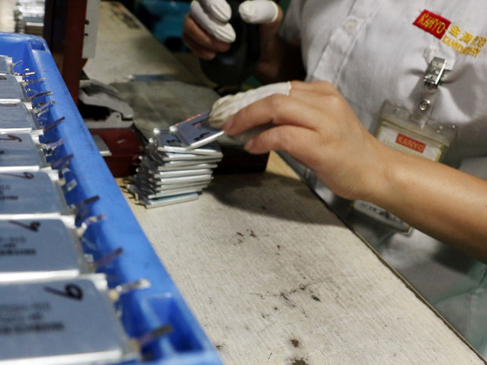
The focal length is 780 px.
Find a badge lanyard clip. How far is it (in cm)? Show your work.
Pixel: (429, 90)
Edges: (419, 124), (440, 57)
Size in the image = √((440 - 419)² + (124 - 57)²) = 70 px
Actual size ≈ 6.1 cm
Distance from the camera = focal length × actual size / size in the image = 780 × 6.1 / 70 = 68.0 cm
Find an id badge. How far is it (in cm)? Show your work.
Pixel: (408, 142)
Edges: (379, 221), (417, 114)
Size in the image = √((417 - 379)² + (221 - 114)²) = 114 px
Actual size ≈ 9.9 cm
Distance from the camera = focal length × actual size / size in the image = 780 × 9.9 / 114 = 67.7 cm
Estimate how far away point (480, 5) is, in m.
0.658
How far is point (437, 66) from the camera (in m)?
0.671
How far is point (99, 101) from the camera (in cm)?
65.9
